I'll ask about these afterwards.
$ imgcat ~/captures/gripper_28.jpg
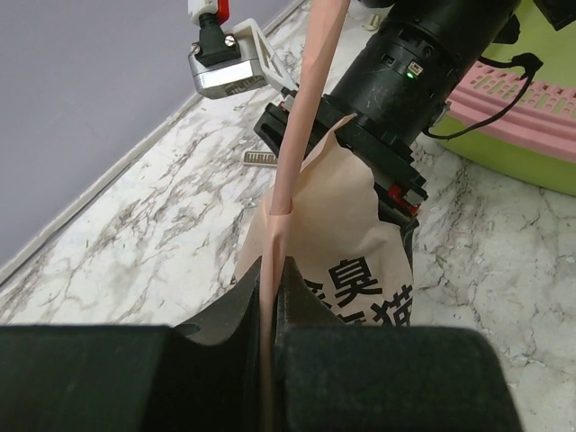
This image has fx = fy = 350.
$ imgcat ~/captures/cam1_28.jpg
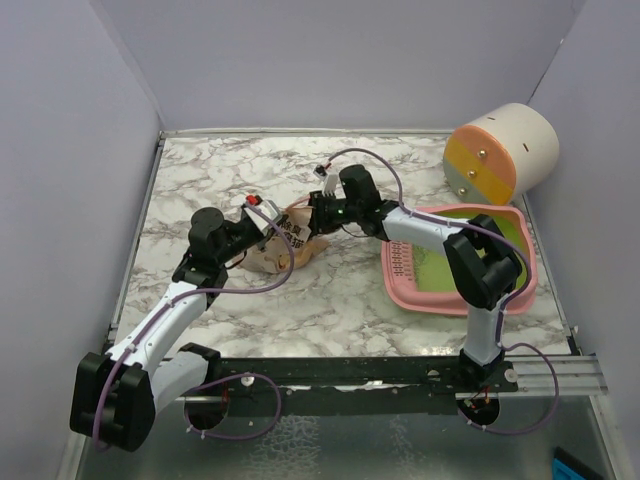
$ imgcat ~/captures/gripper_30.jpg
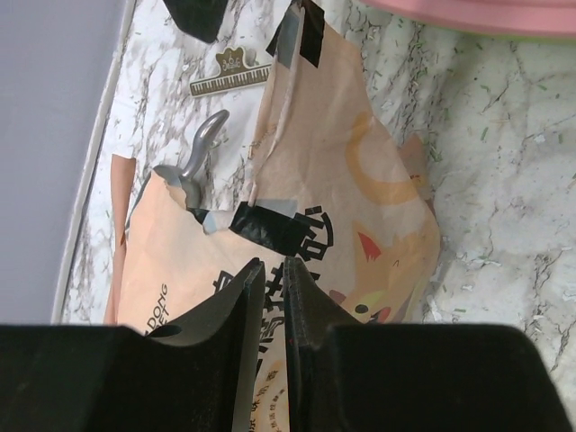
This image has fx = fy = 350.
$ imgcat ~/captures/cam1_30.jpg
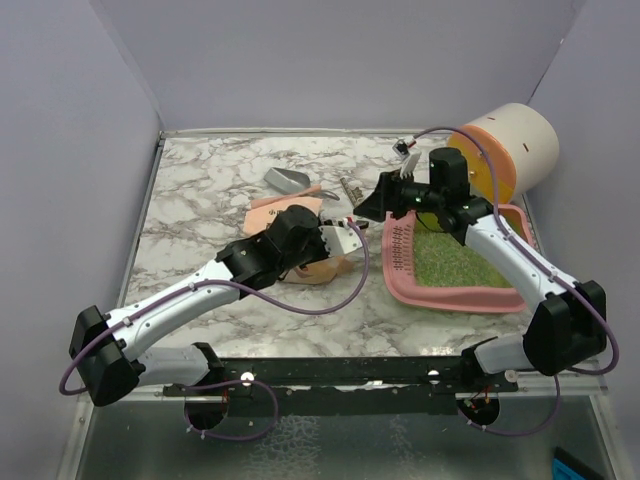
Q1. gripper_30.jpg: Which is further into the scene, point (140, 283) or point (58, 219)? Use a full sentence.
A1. Between point (58, 219) and point (140, 283), the one that lies farther from the camera is point (58, 219).

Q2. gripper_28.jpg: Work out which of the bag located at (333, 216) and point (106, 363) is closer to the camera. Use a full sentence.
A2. The nearer to the camera, of the bag located at (333, 216) and point (106, 363), is point (106, 363).

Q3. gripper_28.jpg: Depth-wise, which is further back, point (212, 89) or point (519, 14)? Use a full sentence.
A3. As for point (212, 89) and point (519, 14), the farther away is point (519, 14).

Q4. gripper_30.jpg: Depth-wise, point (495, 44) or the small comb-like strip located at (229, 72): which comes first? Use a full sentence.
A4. Of point (495, 44) and the small comb-like strip located at (229, 72), the one in front from the camera's view is point (495, 44).

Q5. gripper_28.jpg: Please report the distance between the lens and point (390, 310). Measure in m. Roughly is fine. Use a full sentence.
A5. Seen from the camera, point (390, 310) lies at a depth of 0.18 metres.

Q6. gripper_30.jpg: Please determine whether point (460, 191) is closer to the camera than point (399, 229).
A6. nope

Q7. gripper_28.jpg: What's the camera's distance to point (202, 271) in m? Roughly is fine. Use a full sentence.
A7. Judging by eye, point (202, 271) is 0.41 metres from the camera.

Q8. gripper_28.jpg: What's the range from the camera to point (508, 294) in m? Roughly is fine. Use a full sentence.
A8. From where the picture was taken, point (508, 294) is about 0.31 metres away.

